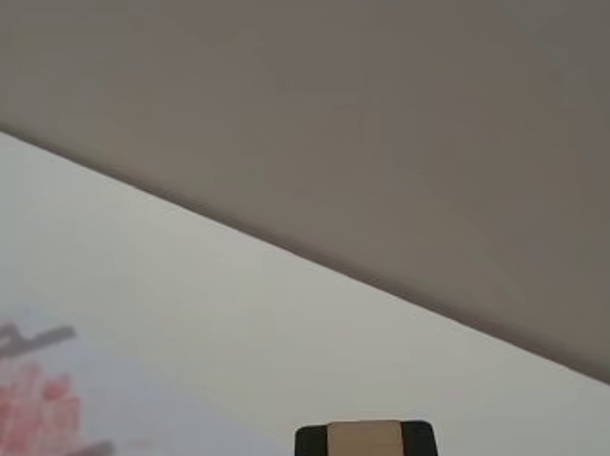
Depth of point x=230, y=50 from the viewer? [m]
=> 0.392 m
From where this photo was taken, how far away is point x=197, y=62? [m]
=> 0.409 m
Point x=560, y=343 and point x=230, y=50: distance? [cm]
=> 24.8 cm
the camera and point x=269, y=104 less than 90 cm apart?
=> yes
